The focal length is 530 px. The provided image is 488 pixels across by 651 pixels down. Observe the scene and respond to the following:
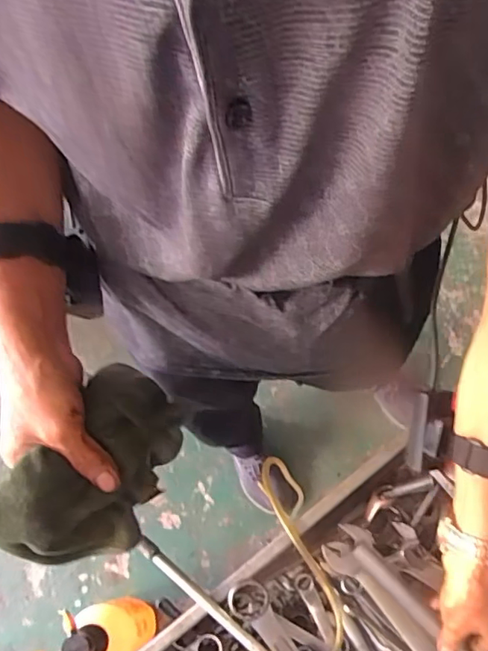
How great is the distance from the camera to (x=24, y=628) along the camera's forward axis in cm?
115.9

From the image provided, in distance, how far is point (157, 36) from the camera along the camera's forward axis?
0.24 metres

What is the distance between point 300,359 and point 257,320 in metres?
0.06

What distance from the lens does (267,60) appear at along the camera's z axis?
0.24 meters

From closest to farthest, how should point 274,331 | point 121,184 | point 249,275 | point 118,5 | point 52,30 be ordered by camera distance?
point 118,5, point 52,30, point 121,184, point 249,275, point 274,331

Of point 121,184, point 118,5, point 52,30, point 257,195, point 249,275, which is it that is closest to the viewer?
point 118,5

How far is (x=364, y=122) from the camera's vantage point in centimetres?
25.8

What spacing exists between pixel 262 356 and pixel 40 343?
0.577 feet

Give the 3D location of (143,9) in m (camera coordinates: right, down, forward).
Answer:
(-0.029, -0.099, 0.229)

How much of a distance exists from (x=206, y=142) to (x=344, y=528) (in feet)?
1.19

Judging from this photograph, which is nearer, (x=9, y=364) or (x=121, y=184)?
(x=121, y=184)

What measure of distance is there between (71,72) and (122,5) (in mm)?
58

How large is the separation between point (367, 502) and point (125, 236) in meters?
0.32

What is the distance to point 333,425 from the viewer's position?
124.4cm

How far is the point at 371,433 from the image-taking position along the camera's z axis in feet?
4.05

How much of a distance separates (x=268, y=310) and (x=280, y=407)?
839 mm

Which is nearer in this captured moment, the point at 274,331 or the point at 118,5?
the point at 118,5

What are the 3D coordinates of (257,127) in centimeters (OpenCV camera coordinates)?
(1.0, -7.9, 26.8)

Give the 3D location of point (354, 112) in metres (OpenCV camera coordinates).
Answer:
(0.050, -0.084, 0.255)

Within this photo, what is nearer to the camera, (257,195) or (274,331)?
(257,195)

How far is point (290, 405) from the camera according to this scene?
1263 millimetres

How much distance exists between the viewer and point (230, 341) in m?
0.49

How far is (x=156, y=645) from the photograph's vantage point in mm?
470
